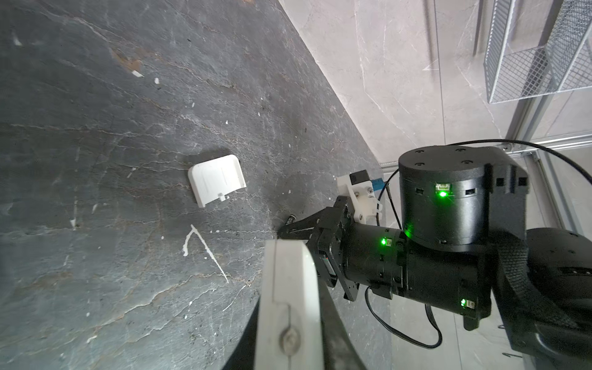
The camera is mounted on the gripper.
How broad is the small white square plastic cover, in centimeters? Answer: 5.5
